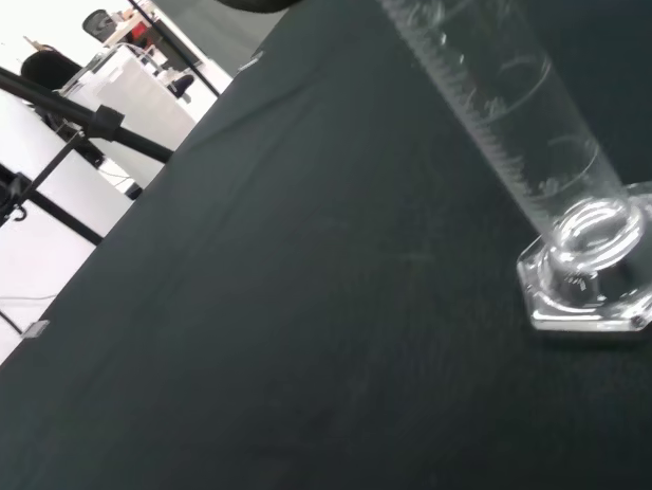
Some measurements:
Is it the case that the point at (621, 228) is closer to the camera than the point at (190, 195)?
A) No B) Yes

B)

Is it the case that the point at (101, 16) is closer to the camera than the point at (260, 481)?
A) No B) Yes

A)

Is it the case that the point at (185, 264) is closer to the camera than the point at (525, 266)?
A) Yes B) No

B)

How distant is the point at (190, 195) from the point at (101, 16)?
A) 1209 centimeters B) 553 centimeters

B)

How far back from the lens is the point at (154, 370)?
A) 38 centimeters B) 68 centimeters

A)

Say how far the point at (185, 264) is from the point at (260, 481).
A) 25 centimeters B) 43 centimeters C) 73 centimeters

A)

